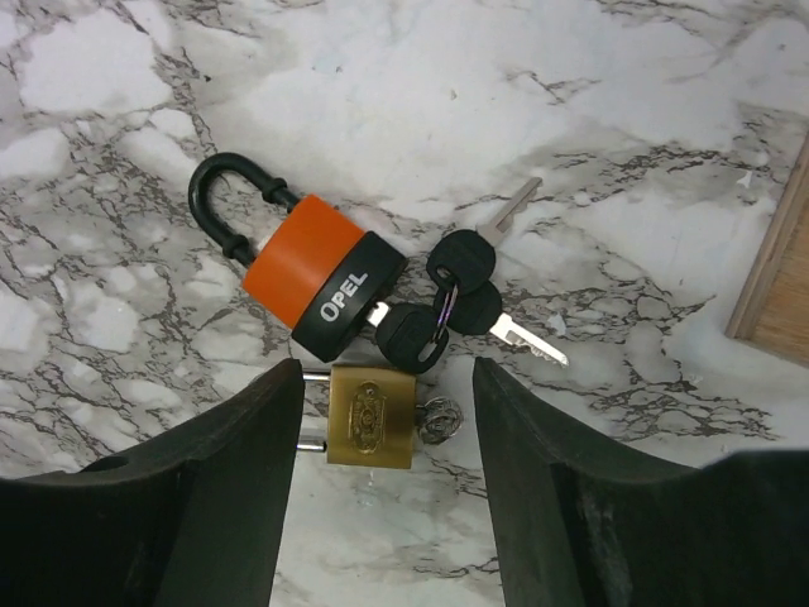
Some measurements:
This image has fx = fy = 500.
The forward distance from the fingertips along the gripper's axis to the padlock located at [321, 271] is 3.5 cm.
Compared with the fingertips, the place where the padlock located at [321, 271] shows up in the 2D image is higher.
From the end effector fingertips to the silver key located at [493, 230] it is 6.9 cm.
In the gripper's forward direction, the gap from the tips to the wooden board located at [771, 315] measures 2.5 cm.
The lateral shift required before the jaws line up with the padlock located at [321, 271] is 2.2 cm to the left.
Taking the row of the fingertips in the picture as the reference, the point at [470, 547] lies below it.
